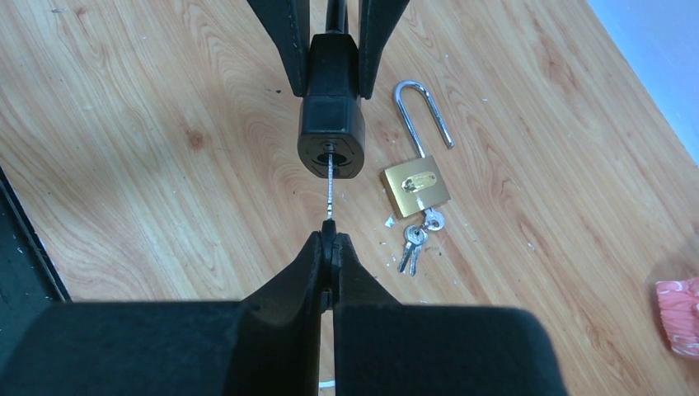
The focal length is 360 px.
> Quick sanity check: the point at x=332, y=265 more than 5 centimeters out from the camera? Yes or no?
yes
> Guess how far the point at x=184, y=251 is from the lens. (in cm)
25.1 centimeters
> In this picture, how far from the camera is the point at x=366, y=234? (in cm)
30.2 centimeters
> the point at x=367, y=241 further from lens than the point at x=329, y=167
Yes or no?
yes
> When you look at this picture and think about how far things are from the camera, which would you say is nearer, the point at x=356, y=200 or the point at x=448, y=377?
the point at x=448, y=377
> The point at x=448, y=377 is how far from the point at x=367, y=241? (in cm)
27.2 centimeters
